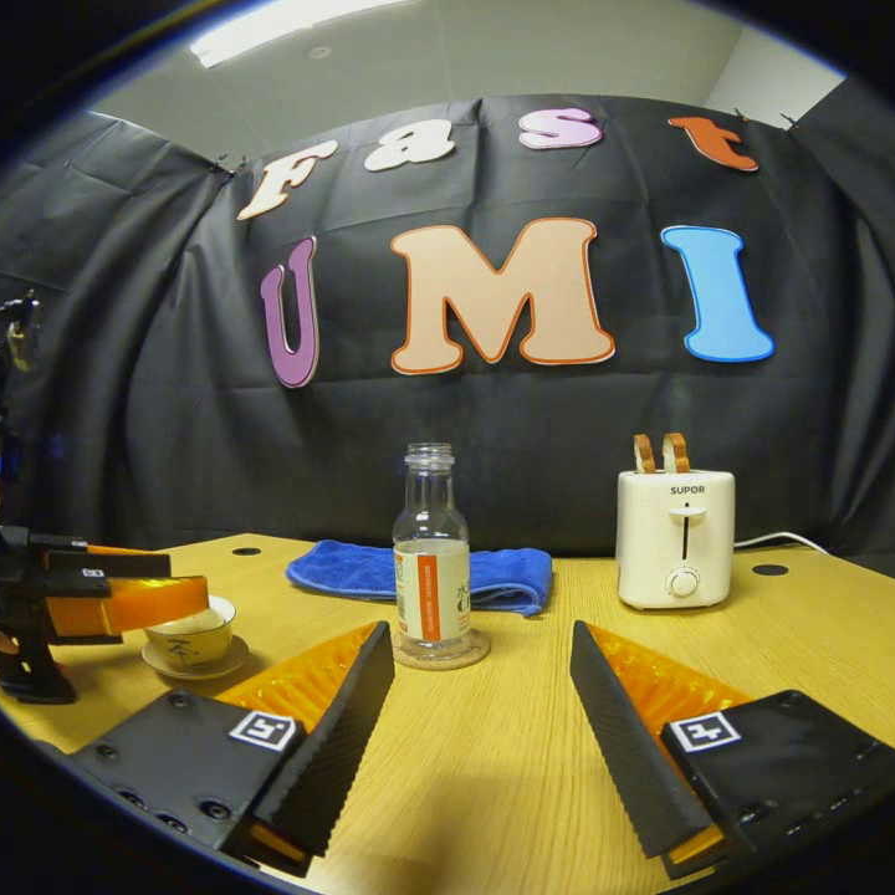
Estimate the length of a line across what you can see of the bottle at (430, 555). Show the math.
Real size ≈ 5.6 cm
Endpoints: (394, 556), (469, 555)
Apparent size = √((469 − 394)² + (556 − 555)²) = 75 px
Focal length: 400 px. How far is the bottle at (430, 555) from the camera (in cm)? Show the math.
Depth = focal length × real size ÷ apparent size = 400 × 5.6 ÷ 75 = 29.9 cm
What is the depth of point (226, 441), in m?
0.749
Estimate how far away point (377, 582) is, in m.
0.441
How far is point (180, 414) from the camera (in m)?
0.790
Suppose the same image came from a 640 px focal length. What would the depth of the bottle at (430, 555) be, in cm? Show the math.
Depth = focal length × real size ÷ apparent size = 640 × 5.6 ÷ 75 = 47.8 cm
